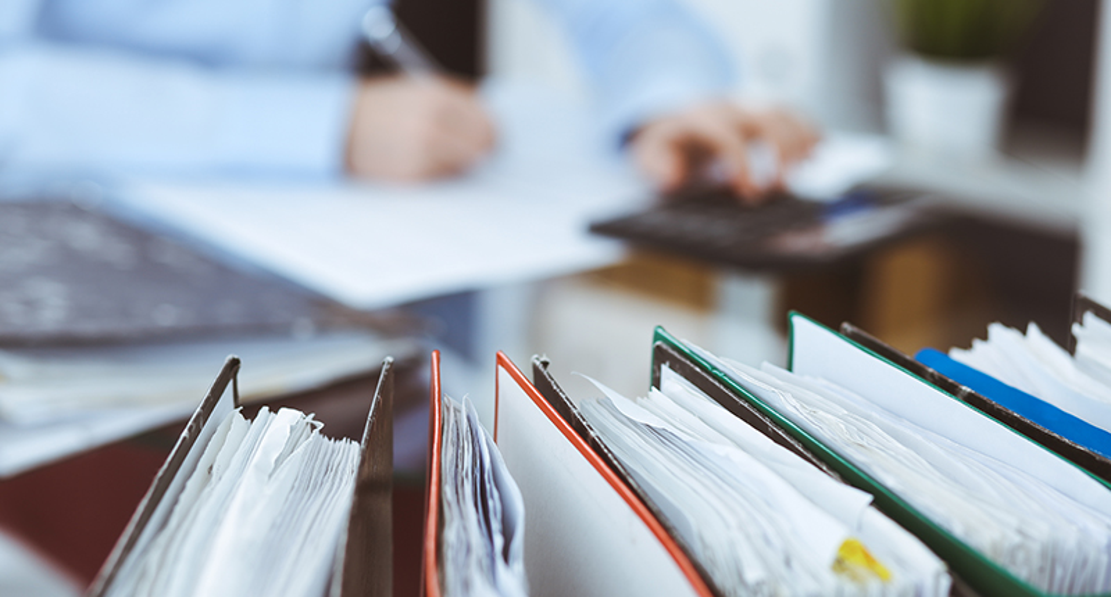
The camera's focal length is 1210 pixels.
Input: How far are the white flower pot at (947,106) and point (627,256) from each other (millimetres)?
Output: They're about 574 mm apart.
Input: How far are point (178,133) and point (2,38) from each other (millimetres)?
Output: They're about 133 mm apart.
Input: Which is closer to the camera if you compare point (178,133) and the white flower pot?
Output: Point (178,133), it seems.
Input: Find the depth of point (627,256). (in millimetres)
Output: Approximately 652 mm.
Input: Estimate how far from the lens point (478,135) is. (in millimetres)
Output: Point (478,135) sits about 781 mm away.
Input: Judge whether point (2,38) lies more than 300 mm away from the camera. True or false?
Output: true
